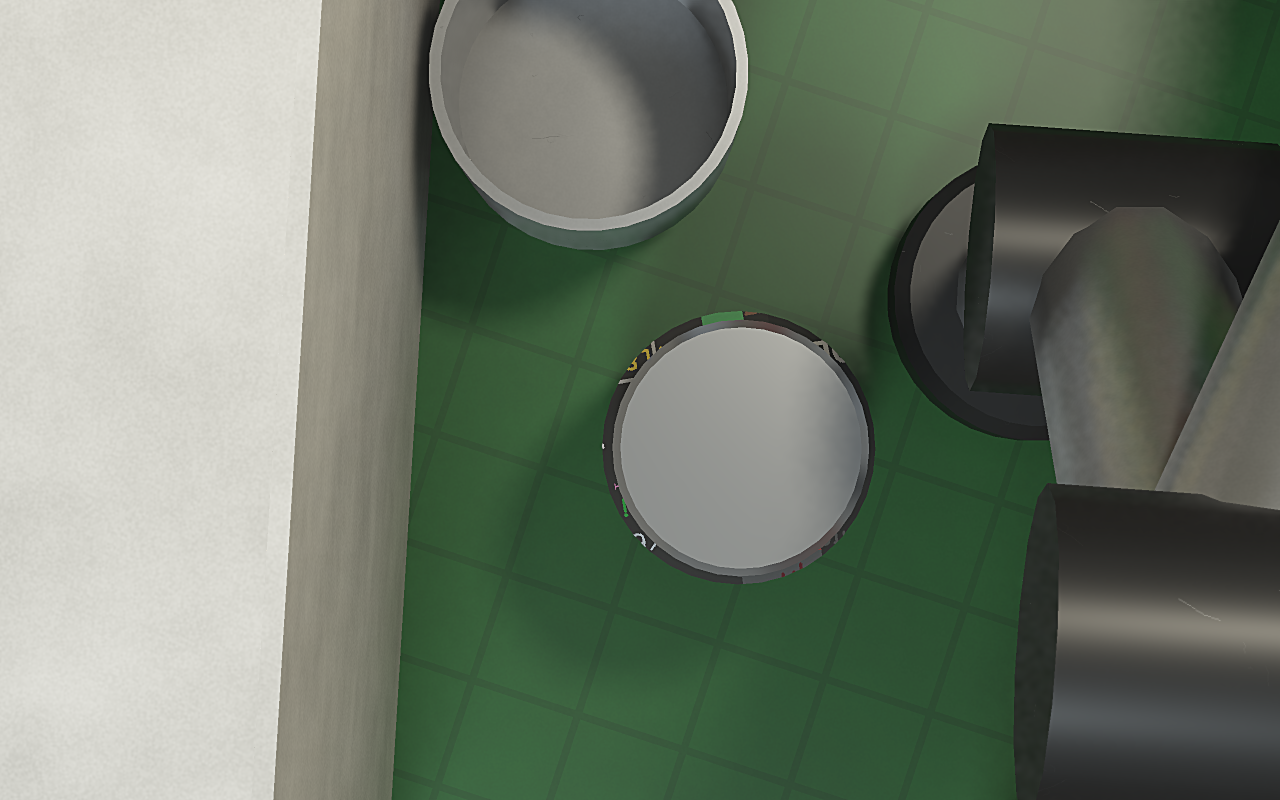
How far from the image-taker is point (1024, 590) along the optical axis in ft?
2.07

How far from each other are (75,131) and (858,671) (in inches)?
15.25

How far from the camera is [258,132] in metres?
0.63

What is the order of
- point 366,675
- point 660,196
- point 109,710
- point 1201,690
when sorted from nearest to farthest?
1. point 1201,690
2. point 109,710
3. point 366,675
4. point 660,196

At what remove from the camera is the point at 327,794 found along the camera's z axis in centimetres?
74.5

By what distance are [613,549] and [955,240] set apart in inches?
5.15

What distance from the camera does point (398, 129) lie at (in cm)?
83.4

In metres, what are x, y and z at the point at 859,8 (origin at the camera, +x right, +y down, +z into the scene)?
(0.062, -0.110, 0.958)

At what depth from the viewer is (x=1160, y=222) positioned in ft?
2.40

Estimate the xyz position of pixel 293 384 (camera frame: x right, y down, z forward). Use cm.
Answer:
(-6.4, -0.3, 62.9)

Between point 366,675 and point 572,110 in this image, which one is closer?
point 366,675

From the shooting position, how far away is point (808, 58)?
3.143 feet

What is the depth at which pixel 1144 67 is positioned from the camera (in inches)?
37.72

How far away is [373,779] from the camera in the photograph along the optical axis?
881mm

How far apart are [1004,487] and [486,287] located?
0.16 meters

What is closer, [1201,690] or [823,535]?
[1201,690]

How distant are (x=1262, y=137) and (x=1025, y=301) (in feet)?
0.80
